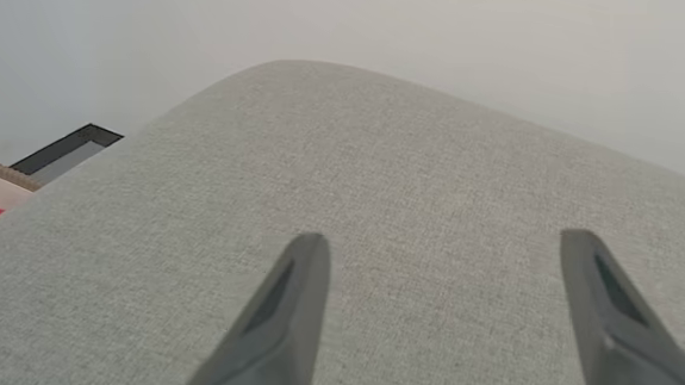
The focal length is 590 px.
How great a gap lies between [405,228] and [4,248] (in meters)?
0.187

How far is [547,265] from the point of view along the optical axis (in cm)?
30.1

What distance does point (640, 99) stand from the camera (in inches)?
22.74

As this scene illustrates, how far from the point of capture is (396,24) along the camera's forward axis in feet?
2.151

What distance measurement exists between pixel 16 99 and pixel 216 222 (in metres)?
0.651

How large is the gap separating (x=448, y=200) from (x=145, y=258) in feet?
0.527

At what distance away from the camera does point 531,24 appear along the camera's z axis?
1.927 feet

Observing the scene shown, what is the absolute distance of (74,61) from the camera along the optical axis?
0.901m

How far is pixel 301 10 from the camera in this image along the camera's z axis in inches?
27.56

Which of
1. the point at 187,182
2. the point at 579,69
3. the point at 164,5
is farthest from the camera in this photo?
the point at 164,5

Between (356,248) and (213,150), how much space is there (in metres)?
0.121

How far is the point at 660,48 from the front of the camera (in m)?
0.541

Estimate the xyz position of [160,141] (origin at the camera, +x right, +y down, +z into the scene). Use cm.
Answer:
(-10.8, -3.2, 37.6)

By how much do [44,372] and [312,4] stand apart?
533mm

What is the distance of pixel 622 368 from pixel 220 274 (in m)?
0.235

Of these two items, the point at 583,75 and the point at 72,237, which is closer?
the point at 72,237

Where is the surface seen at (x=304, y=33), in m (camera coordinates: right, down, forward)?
(-0.045, -0.193, 0.715)

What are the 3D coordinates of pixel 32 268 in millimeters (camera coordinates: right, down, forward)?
(-135, 33, 288)

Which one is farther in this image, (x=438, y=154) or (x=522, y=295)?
(x=438, y=154)

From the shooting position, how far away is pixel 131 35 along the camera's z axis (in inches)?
33.17

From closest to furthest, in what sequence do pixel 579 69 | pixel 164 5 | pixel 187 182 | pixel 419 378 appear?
pixel 419 378 → pixel 187 182 → pixel 579 69 → pixel 164 5

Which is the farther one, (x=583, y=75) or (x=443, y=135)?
(x=583, y=75)

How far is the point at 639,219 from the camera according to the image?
13.43 inches
